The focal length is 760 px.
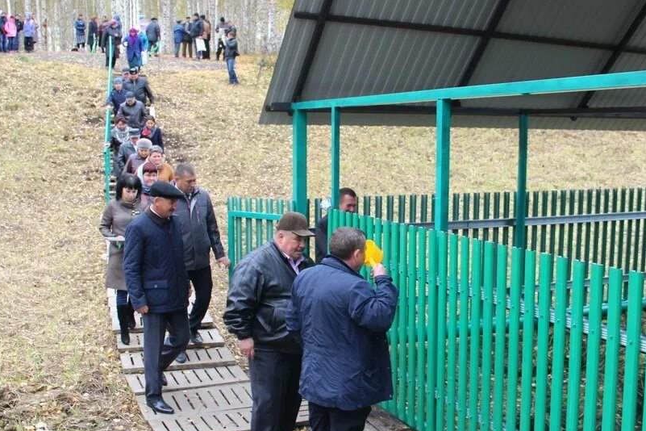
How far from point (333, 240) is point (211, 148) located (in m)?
15.3

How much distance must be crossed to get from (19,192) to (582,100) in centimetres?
1137

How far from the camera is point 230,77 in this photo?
81.6 ft

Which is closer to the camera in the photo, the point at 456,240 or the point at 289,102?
the point at 456,240

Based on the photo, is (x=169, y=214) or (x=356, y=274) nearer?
(x=356, y=274)

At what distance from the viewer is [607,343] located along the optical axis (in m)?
3.89

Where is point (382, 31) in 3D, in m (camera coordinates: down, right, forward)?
(-1.75, 0.57, 7.37)

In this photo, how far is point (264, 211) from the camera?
8.63m

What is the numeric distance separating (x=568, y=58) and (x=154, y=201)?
4.96m

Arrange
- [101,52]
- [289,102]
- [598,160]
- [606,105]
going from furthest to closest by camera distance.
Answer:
[101,52] → [598,160] → [606,105] → [289,102]

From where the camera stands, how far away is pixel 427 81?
807 cm

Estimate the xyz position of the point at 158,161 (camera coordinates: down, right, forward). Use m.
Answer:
(-0.62, -1.87, 8.72)

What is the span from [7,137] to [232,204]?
11.5 m

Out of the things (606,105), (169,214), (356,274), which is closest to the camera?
(356,274)

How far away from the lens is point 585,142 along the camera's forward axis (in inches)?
907

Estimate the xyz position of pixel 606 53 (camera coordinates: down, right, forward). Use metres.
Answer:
(-1.78, 3.13, 8.49)

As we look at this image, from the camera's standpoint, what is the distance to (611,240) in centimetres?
897

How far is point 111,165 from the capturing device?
16.0 meters

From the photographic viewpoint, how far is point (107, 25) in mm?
24627

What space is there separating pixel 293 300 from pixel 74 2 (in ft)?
186

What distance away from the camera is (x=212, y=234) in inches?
292

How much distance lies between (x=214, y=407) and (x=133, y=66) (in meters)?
18.1

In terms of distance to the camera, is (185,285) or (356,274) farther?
(185,285)
